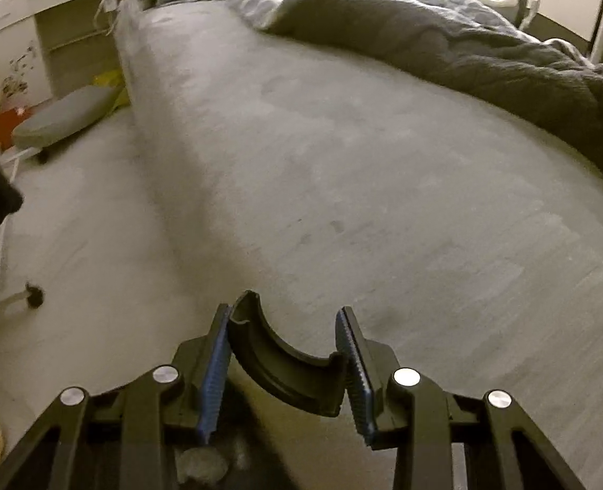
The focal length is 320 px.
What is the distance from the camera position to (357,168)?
0.779 ft

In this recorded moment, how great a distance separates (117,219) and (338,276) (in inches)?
29.74

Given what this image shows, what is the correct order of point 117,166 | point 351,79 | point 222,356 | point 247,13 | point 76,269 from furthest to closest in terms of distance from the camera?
point 117,166
point 76,269
point 247,13
point 351,79
point 222,356

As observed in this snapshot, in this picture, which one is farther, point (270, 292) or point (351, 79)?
point (351, 79)

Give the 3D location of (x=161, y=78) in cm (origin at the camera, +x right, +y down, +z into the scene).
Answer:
(-22.0, -26.4, 42.9)

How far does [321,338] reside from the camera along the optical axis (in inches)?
6.72

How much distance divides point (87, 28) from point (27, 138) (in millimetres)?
685

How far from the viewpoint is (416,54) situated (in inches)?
14.53

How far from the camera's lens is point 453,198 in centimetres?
22.2

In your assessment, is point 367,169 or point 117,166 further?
point 117,166

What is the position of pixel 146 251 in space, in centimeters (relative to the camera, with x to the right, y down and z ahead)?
(-36.0, 1.7, 69.2)

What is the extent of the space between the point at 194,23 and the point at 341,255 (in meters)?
0.629

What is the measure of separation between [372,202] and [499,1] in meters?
1.961

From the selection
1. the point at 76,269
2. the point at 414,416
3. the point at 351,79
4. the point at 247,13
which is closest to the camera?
the point at 414,416

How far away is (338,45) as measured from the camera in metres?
0.432

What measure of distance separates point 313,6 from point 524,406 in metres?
0.524

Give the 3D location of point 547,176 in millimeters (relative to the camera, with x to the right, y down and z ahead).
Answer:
(260, -68, 262)

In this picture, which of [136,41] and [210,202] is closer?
[210,202]

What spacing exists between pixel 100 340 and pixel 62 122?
2.822 feet

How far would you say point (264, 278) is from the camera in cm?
20.2

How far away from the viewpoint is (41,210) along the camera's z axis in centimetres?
73.8

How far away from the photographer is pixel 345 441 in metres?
0.141

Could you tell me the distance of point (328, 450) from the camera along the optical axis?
14.9cm
